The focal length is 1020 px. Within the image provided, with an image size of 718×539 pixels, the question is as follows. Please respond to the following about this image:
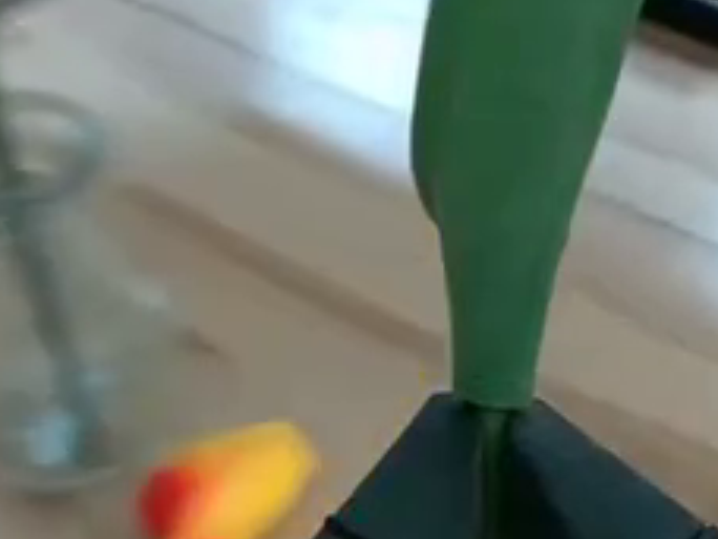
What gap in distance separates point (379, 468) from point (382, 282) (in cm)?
26.4

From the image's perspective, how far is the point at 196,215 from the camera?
1.210 feet

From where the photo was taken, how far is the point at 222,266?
1.155ft

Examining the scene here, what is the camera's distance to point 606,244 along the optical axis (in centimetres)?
37.1

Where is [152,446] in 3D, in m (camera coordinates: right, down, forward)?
(-0.059, 0.051, 0.300)

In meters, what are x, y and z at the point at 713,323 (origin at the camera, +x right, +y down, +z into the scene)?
(0.122, 0.018, 0.347)

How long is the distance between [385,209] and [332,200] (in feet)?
0.065

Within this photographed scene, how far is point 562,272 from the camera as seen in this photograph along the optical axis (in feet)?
1.189

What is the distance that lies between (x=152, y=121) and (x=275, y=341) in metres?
0.122

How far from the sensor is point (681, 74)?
17.72 inches

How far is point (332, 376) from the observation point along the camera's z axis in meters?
0.321

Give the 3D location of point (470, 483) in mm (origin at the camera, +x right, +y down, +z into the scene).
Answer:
(9, 17, 83)

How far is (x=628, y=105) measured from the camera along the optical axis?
1.419 ft

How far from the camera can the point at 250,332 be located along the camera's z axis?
0.332m

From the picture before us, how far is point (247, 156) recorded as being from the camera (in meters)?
0.394

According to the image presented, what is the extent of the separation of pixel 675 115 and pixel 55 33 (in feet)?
0.873

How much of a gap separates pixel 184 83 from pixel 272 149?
0.055 metres
